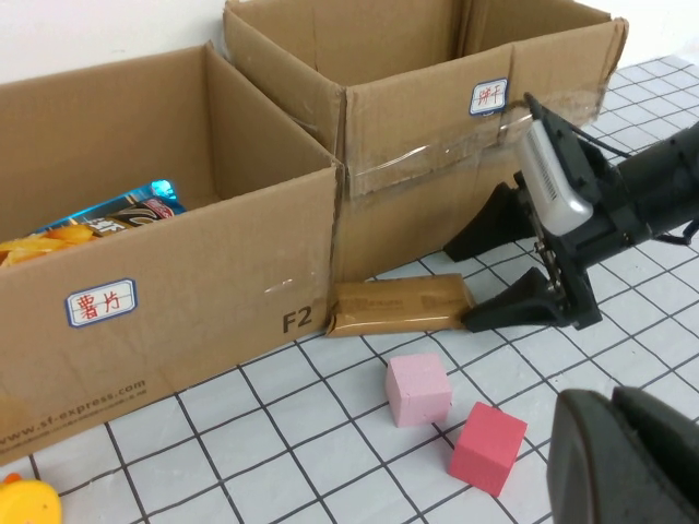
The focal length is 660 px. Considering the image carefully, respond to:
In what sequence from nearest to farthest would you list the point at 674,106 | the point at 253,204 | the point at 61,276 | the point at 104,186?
the point at 61,276 → the point at 253,204 → the point at 104,186 → the point at 674,106

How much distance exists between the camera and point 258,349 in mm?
492

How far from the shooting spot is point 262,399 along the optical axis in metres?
0.469

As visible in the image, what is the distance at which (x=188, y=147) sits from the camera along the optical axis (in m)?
0.587

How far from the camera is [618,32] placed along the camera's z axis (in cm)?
52.8

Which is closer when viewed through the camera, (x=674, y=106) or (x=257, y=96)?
(x=257, y=96)

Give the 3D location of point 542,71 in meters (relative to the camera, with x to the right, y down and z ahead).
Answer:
(0.151, -0.153, 0.510)

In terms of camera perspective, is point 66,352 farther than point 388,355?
No

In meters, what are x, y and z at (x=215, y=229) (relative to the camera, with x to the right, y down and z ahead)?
(-0.077, -0.024, 0.392)

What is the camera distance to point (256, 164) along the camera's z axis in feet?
1.740

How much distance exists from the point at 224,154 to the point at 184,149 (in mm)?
38

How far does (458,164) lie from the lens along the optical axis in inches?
20.74

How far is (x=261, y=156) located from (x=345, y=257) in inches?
4.06

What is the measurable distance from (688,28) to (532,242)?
0.540m

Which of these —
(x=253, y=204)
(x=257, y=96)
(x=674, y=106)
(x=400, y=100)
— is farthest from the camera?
(x=674, y=106)

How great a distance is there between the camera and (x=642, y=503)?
0.075 meters

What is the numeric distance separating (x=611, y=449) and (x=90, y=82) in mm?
508

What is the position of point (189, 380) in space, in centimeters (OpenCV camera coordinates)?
(-11.1, 7.8, 46.9)

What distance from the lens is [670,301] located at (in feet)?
1.844

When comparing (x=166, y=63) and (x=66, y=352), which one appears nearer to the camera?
(x=66, y=352)

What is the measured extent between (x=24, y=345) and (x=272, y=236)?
15.5cm

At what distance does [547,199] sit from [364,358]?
187 millimetres

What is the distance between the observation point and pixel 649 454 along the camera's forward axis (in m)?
0.087
